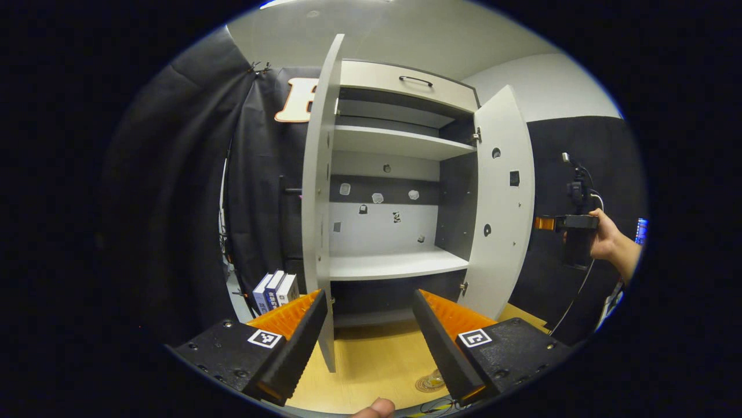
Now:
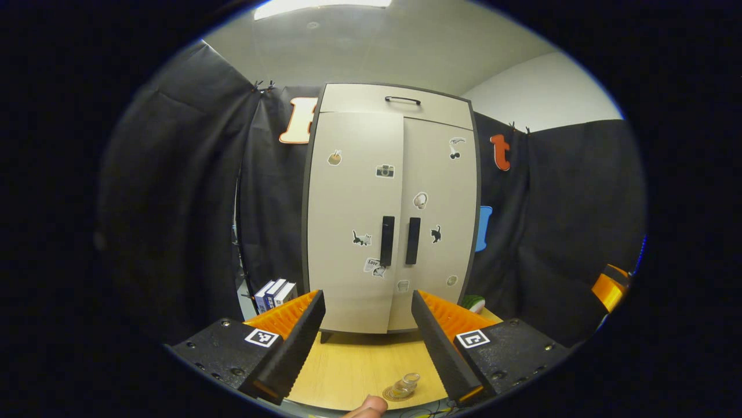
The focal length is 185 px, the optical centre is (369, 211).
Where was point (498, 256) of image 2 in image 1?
hidden
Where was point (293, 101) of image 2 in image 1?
[291, 81]
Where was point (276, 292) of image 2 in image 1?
[277, 286]
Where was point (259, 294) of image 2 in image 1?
[257, 290]
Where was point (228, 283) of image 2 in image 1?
[217, 278]
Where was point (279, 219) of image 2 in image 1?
[272, 205]
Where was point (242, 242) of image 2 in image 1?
[230, 232]
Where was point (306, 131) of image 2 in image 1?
[305, 110]
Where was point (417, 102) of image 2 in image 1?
[429, 84]
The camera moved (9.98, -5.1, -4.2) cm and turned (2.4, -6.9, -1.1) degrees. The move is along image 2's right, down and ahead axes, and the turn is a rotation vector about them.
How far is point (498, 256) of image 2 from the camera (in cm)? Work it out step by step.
In image 1: hidden, so can't triangulate
Depth by eye ≈ 85.6 cm
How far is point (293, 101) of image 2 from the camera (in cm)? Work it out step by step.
In image 1: (291, 81)
Lens distortion: too large to triangulate
Depth by eye ≈ 71.9 cm
